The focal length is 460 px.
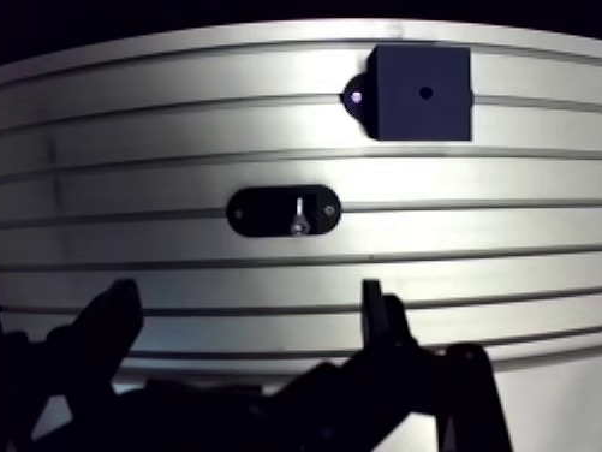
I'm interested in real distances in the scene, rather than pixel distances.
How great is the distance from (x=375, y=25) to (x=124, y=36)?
238mm

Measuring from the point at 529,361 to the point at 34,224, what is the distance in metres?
0.562

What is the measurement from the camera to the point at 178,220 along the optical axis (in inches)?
16.92

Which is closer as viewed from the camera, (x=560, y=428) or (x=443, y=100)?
(x=443, y=100)

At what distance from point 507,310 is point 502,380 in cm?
8.0

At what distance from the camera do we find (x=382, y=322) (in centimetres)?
13.6

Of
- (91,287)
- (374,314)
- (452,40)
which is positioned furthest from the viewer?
(91,287)

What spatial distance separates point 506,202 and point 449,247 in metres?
0.073

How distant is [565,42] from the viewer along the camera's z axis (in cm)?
37.6

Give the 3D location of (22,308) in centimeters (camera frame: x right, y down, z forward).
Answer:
(-32.6, 9.3, 45.9)

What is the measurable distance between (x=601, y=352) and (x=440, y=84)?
0.373 m

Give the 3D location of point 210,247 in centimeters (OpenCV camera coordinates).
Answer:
(-8.6, 2.0, 43.4)

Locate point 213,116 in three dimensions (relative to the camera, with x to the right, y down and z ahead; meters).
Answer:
(-0.080, -0.100, 0.406)

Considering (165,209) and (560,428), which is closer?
(165,209)

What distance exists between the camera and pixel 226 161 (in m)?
0.419

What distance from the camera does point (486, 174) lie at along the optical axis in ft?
1.347

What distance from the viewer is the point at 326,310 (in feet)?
1.474

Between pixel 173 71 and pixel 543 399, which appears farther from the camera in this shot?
pixel 543 399

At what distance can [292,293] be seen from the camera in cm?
44.2

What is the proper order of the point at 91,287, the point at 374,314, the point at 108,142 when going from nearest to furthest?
the point at 374,314
the point at 108,142
the point at 91,287

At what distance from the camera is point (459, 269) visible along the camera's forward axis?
432mm

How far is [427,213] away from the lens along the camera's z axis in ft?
1.380

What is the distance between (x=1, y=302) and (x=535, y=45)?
25.31 inches
